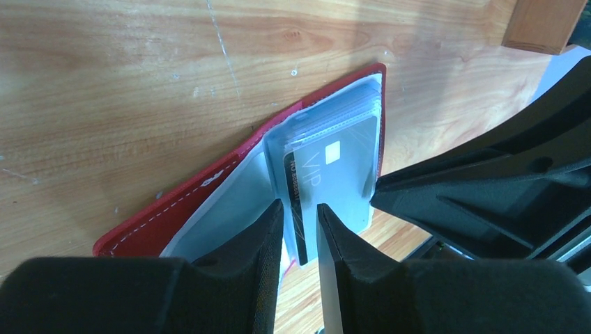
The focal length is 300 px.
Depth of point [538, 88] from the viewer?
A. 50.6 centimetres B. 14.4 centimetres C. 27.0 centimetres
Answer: A. 50.6 centimetres
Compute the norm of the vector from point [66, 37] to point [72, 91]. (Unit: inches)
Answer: 0.6 inches
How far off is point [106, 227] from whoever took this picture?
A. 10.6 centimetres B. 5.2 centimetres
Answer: A. 10.6 centimetres
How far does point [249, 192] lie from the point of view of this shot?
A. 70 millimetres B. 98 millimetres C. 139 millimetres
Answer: C. 139 millimetres
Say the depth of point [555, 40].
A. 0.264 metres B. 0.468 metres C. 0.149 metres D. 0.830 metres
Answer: A. 0.264 metres
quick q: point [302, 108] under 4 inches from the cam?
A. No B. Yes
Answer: A. No
